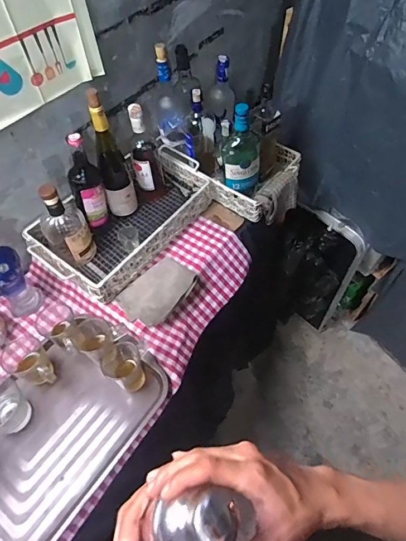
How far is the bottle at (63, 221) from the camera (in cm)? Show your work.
Edge pixels: (40, 187), (87, 263)
Real size ≈ 20.1 cm
Size in pixels = √((87 − 40)² + (263 − 187)²) = 89 px
Focal length ≈ 390 px
Depth = focal length × real size ÷ size in pixels = 390 × 20.1 ÷ 89 = 88.1 cm
